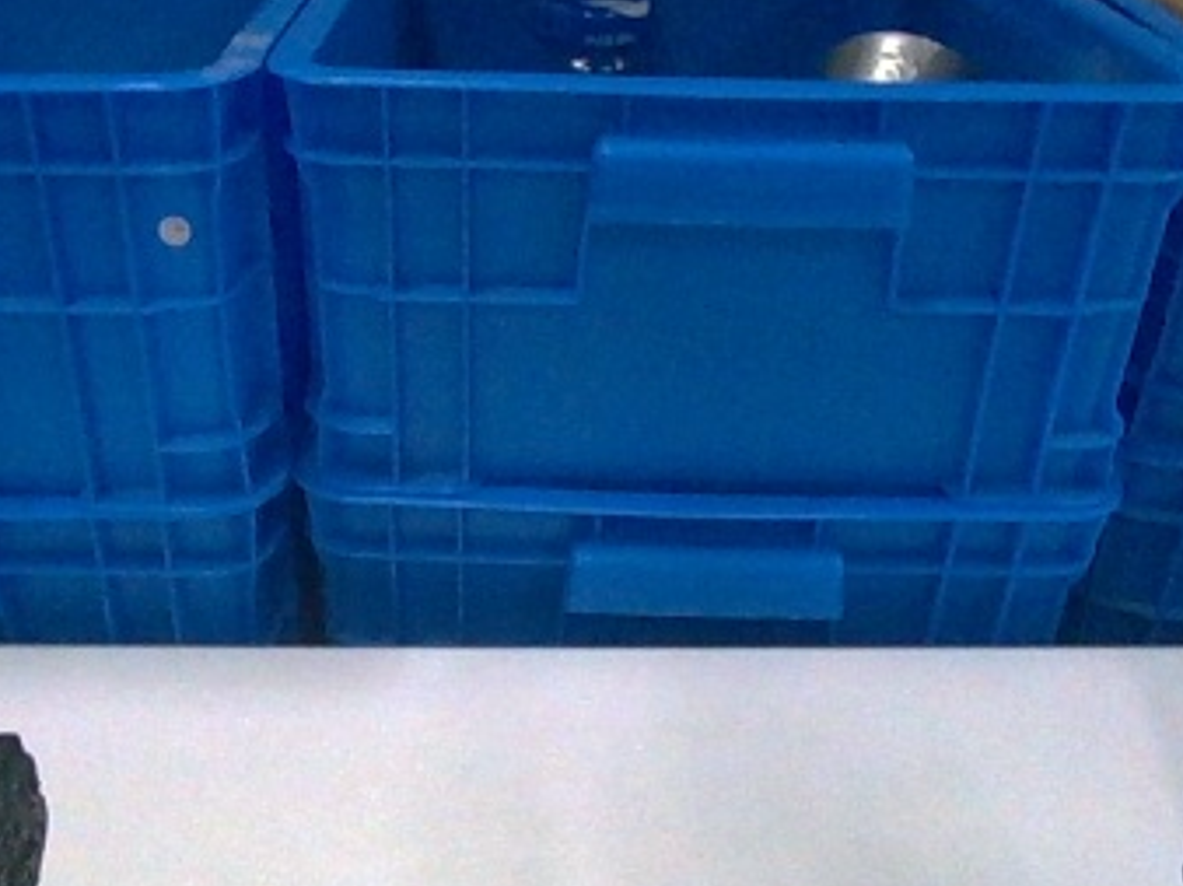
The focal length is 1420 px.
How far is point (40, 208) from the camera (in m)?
0.457
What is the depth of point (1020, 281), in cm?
48.9
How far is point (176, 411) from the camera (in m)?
0.499
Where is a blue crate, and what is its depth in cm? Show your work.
Pixel: (726, 271)
Endpoints: (301, 187), (1176, 195)
Span in pixels = √((1176 − 301)² + (195 − 187)²) = 875 px
True span ≈ 29.5 cm
Depth = focal length × true span / span in pixels = 1420 × 29.5 / 875 = 47.9 cm
